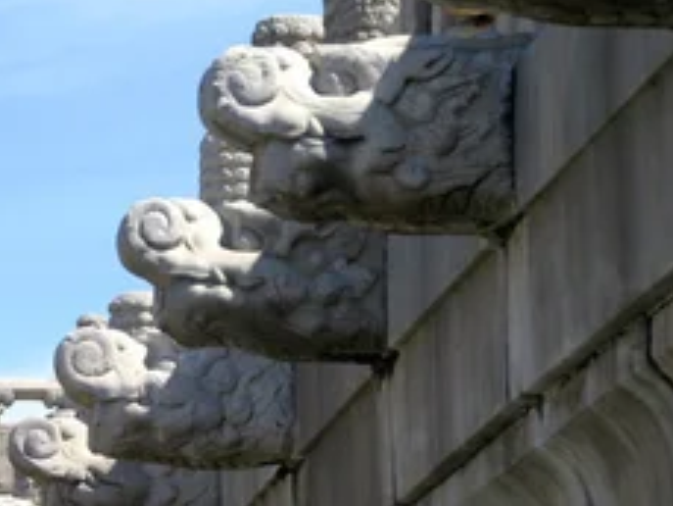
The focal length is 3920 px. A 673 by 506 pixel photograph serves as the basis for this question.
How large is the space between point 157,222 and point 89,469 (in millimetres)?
3187

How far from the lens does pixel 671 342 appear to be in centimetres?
717

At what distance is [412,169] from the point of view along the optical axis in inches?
322

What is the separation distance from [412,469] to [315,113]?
6.05ft

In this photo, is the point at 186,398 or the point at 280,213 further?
the point at 186,398

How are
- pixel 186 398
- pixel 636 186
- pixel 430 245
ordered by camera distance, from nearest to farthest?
pixel 636 186
pixel 430 245
pixel 186 398

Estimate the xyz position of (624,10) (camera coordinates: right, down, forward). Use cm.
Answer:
(50, -42, 679)

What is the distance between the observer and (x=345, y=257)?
32.8 feet

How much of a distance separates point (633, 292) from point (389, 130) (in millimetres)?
933

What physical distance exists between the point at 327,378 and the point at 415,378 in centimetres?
122

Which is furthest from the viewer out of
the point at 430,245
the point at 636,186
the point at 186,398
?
the point at 186,398

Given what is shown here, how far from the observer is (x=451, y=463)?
30.3 feet

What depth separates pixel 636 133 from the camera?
24.2ft

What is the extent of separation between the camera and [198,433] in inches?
445

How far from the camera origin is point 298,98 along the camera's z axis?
801cm

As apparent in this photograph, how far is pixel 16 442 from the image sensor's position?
1306 cm

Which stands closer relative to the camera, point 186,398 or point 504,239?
point 504,239

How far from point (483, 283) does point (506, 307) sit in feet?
0.92

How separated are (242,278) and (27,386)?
31739 millimetres

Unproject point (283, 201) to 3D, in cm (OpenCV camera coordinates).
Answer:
(-11, -11, 807)

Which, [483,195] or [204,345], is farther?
[204,345]

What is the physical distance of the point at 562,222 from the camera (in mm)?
8015

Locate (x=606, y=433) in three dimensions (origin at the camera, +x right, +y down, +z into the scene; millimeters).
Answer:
(538, 360, 7843)
